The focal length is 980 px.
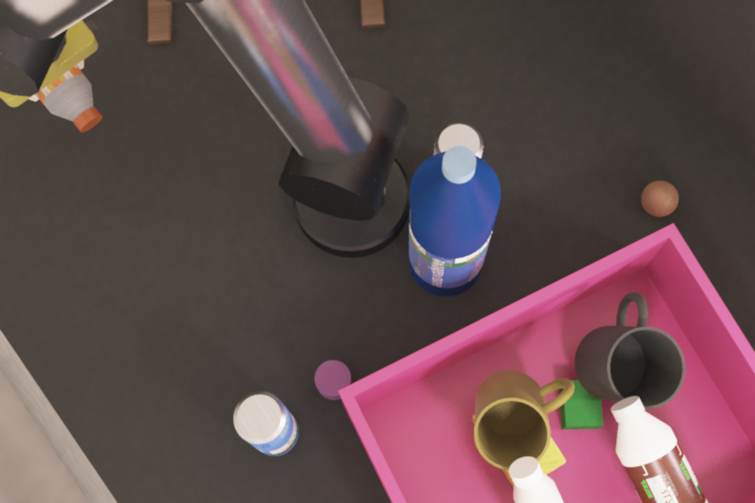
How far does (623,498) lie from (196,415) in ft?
1.601

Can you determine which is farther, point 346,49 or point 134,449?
point 346,49

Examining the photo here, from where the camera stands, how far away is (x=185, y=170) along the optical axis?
121.3 cm

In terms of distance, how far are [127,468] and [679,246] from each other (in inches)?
25.86

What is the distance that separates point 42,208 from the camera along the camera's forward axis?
47.38 inches

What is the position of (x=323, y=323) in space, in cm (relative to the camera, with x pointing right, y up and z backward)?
(-6.3, -8.5, -115.1)

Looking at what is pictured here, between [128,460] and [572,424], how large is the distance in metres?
0.500

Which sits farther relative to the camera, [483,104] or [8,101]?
[483,104]

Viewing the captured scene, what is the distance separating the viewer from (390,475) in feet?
3.217

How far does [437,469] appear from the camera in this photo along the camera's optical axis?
1.095 metres

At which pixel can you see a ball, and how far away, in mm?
(660, 198), 1143 mm

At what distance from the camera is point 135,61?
4.133 feet

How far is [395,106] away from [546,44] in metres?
0.330

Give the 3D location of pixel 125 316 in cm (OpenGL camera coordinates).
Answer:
(-29.8, -7.7, -116.0)

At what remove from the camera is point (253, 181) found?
1206 millimetres

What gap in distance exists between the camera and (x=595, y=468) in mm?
1091

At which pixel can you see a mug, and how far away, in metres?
(632, 361), 1.086 metres

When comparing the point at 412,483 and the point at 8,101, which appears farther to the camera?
the point at 412,483

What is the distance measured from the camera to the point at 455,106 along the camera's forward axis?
48.40 inches
